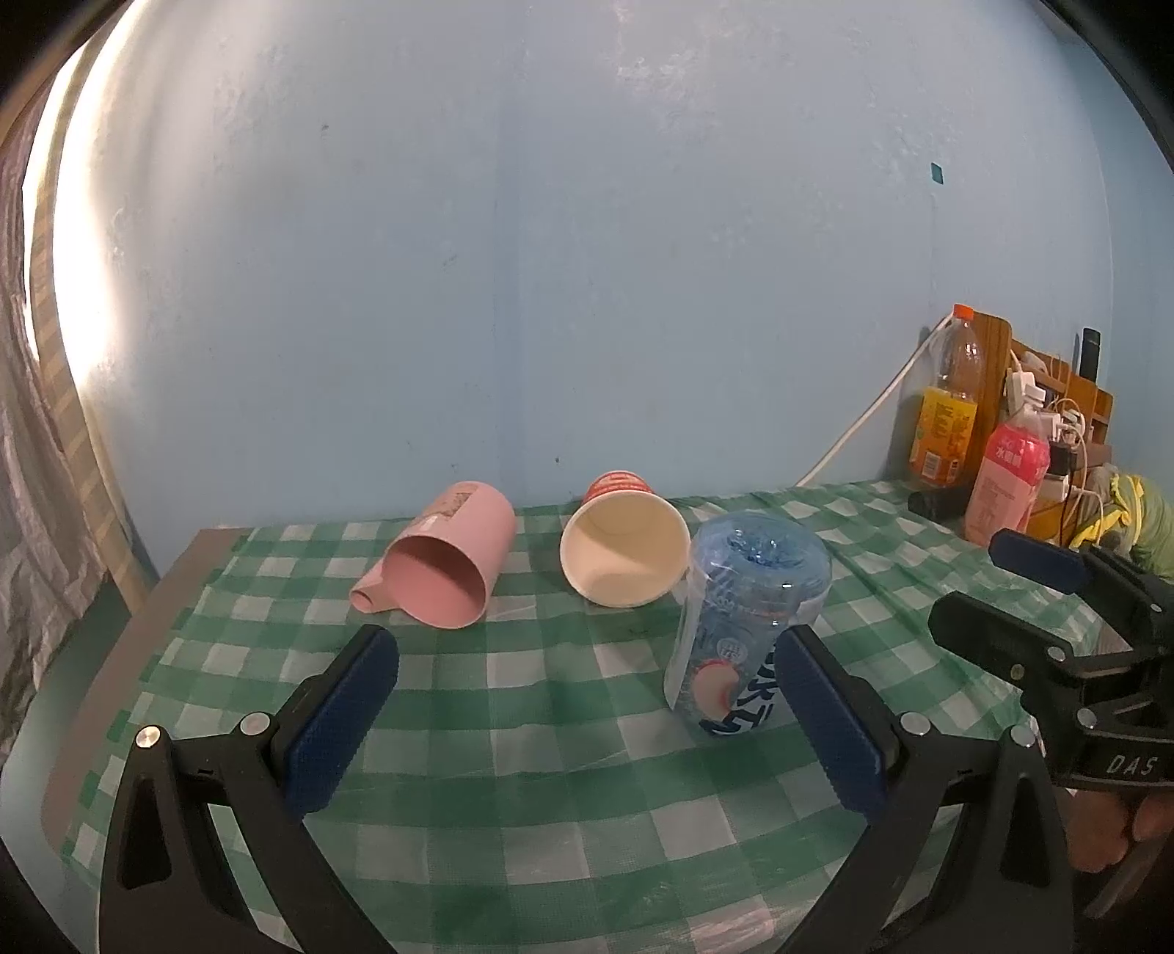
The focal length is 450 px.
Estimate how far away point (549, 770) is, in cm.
19.4
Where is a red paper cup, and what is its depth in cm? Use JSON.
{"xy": [624, 547], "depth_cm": 35.3}
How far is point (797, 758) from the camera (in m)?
0.194
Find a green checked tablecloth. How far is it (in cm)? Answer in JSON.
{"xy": [550, 734], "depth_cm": 21.6}
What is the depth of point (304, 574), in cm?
32.2
